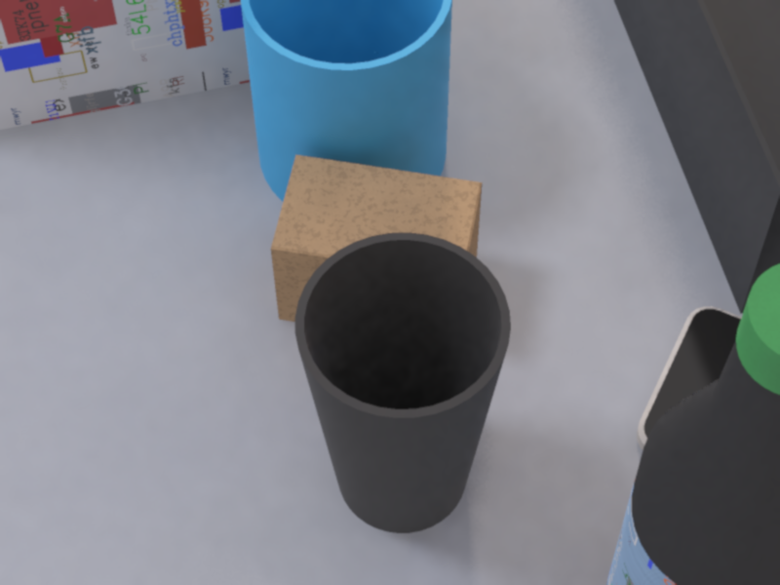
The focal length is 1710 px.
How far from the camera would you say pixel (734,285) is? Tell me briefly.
About 68.5 centimetres from the camera.
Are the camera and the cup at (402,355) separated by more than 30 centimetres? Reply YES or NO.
YES
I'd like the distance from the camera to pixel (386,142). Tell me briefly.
Maybe 66.4 centimetres.
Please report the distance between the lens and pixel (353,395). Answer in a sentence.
It's roughly 62.9 centimetres from the lens.
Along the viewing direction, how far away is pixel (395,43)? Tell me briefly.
72.0 centimetres, roughly.
